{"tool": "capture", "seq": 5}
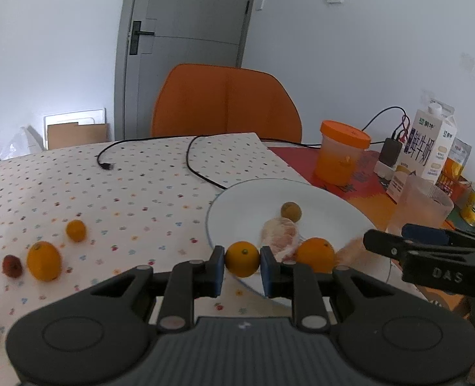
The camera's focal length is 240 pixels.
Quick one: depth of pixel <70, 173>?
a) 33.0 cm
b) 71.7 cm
a
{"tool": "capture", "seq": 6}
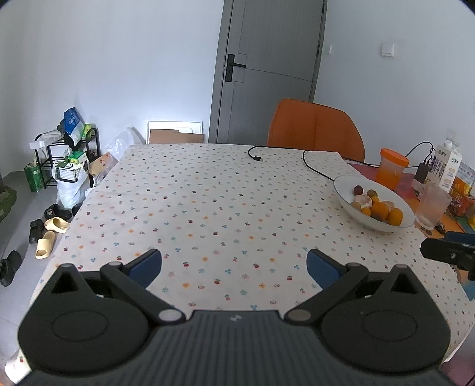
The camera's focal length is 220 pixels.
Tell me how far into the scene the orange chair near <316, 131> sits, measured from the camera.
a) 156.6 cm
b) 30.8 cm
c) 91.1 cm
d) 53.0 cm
c
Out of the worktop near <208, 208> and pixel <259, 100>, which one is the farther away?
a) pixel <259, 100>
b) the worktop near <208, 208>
a
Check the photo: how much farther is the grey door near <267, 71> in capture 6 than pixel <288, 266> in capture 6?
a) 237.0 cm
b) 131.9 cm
b
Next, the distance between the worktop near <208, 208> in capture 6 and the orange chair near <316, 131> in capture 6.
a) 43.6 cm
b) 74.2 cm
b
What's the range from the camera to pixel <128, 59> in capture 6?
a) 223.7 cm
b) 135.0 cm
b
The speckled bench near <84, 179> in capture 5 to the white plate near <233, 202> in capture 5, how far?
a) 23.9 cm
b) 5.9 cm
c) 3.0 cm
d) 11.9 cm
a
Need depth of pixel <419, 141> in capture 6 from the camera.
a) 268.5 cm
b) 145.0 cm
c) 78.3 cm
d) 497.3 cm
c
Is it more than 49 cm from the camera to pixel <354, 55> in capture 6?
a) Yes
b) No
a
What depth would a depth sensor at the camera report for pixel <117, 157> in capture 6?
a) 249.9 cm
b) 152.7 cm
b
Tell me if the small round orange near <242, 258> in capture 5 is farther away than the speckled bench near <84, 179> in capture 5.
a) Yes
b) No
b
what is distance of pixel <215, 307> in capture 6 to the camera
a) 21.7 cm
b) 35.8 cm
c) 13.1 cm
a
